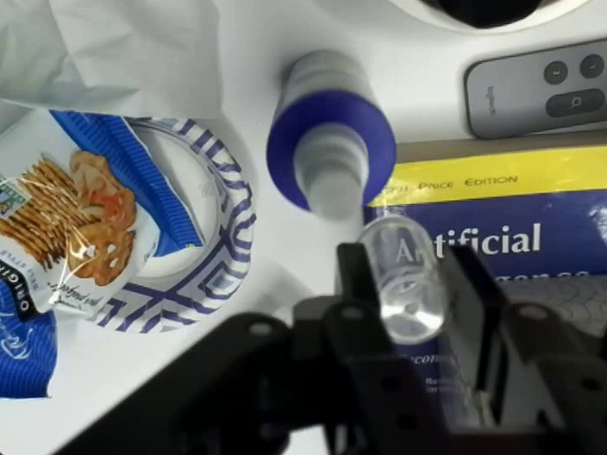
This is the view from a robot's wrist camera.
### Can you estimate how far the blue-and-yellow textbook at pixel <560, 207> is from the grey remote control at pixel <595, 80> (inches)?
Looks like 2.9 in.

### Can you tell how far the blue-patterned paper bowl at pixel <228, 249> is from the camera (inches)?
Estimated at 15.0 in.

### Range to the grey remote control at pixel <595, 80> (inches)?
The depth is 14.0 in.

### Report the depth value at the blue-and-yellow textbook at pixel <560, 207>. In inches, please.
Close to 13.6 in.

